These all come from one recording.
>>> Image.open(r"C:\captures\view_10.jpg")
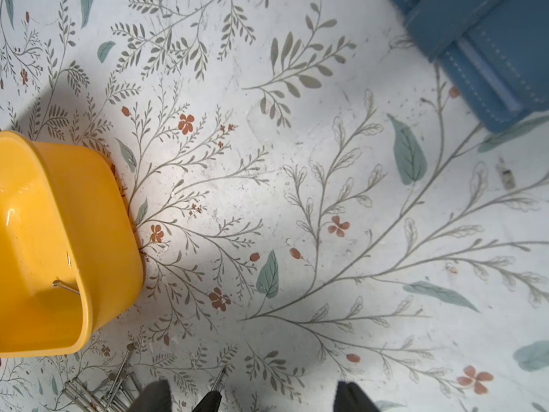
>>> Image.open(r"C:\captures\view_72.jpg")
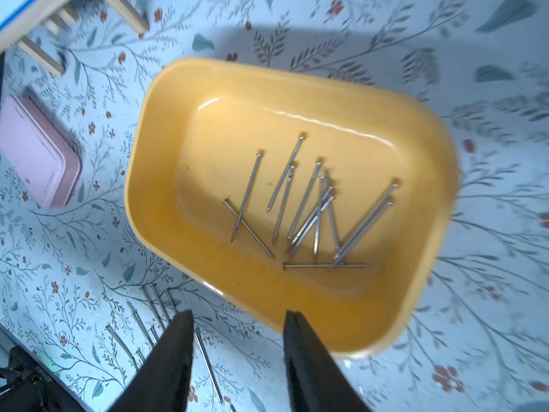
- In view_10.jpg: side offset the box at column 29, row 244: Left by 27.5 cm.
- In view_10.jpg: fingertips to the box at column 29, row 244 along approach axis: 24.6 cm.
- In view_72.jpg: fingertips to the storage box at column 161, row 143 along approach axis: 18.1 cm.
